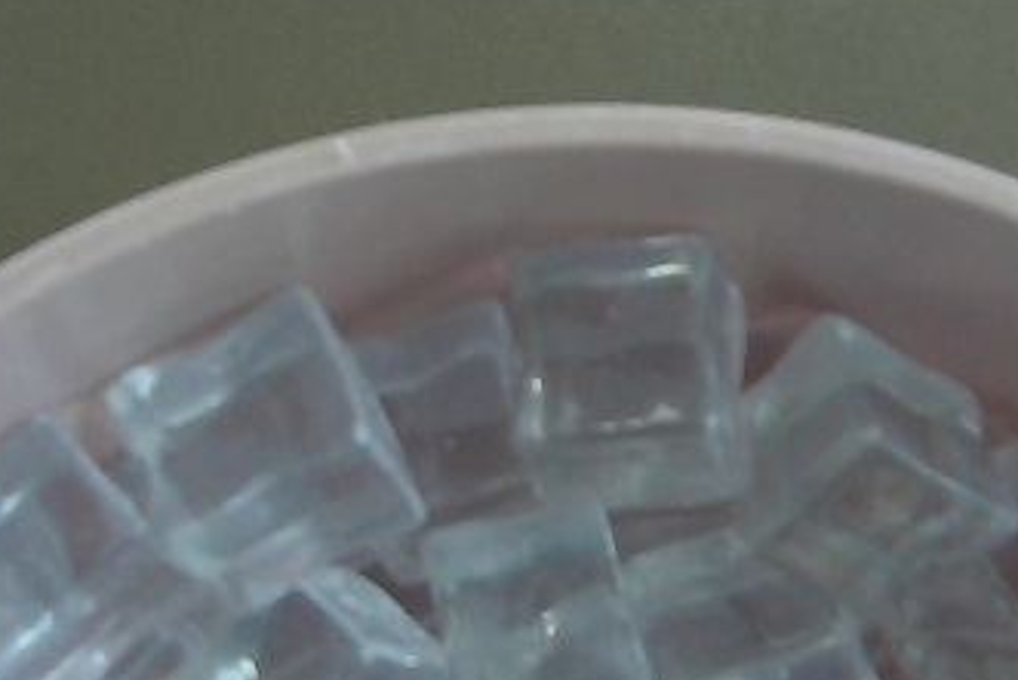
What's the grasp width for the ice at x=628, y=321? 0.9 inches, roughly.
